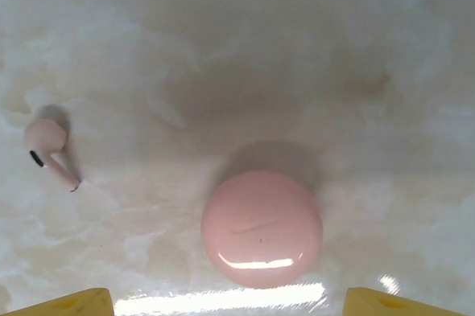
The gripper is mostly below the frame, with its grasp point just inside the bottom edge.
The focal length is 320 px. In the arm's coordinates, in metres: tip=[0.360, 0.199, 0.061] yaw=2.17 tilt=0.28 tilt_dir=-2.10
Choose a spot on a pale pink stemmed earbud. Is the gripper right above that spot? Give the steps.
Pale pink stemmed earbud: at (44, 136)
Where the gripper would land: (238, 257)
Offset right in the image: about -0.083 m
Offset up in the image: about 0.047 m
Image right, in the arm's axes = (cos(yaw), sin(yaw)) = (cos(2.17), sin(2.17)) = (-0.564, 0.826)
Image up, in the arm's axes = (-sin(yaw), cos(yaw)) = (-0.826, -0.564)
Move = offset right * image right + offset up * image up = -0.083 * (-0.564, 0.826) + 0.047 * (-0.826, -0.564) = (0.008, -0.095) m
Goal = tip + move = (0.360, 0.199) + (0.008, -0.095) = (0.368, 0.104) m
Distance to move = sqrt(0.008^2 + (-0.095)^2) = 0.095 m
Lined up (within 0.02 m)? 0.095 >= 0.02, so no
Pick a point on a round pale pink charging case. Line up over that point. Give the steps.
Round pale pink charging case: at (261, 221)
Where the gripper would land: (238, 257)
Offset right in the image: about 0.009 m
Offset up in the image: about 0.015 m
Image right, in the arm's axes = (cos(yaw), sin(yaw)) = (cos(2.17), sin(2.17)) = (-0.564, 0.826)
Image up, in the arm's axes = (-sin(yaw), cos(yaw)) = (-0.826, -0.564)
Move = offset right * image right + offset up * image up = 0.009 * (-0.564, 0.826) + 0.015 * (-0.826, -0.564) = (-0.017, -0.001) m
Goal = tip + move = (0.360, 0.199) + (-0.017, -0.001) = (0.343, 0.198) m
Distance to move = sqrt((-0.017)^2 + (-0.001)^2) = 0.017 m
Lined up before the move (within 0.02 m)? 0.017 < 0.02, so yes
